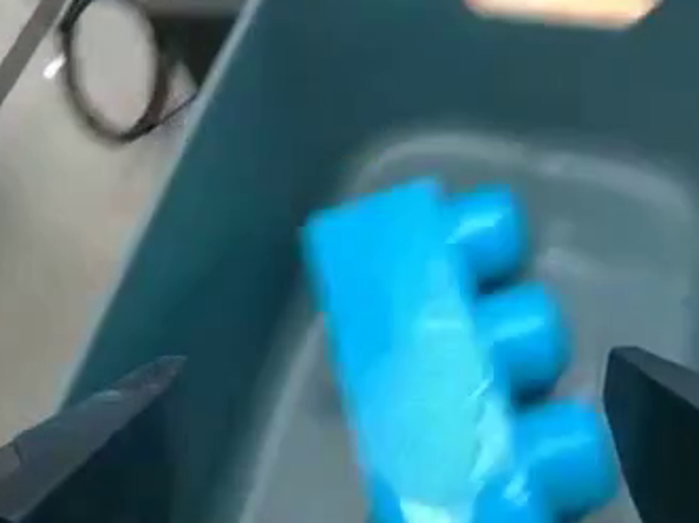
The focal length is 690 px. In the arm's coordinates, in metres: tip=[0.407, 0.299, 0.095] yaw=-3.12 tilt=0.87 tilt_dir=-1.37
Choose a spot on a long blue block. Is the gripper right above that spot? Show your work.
Long blue block: at (473, 418)
Going straight down, the gripper lands at: (420, 460)
Gap right in the picture: about 0.012 m
Gap up in the picture: about 0.009 m
Picture right, in the arm's axes = (cos(yaw), sin(yaw)) = (cos(-3.12), sin(-3.12)) = (-1.000, -0.022)
Picture up, in the arm's axes = (-sin(yaw), cos(yaw)) = (0.022, -1.000)
Move = gap right * picture right + gap up * picture up = 0.012 * (-1.000, -0.022) + 0.009 * (0.022, -1.000) = (-0.012, -0.009) m
Goal = tip + move = (0.407, 0.299) + (-0.012, -0.009) = (0.395, 0.290) m
Distance to move = sqrt((-0.012)^2 + (-0.009)^2) = 0.015 m
Lined up (within 0.02 m)? 0.015 < 0.02, so yes
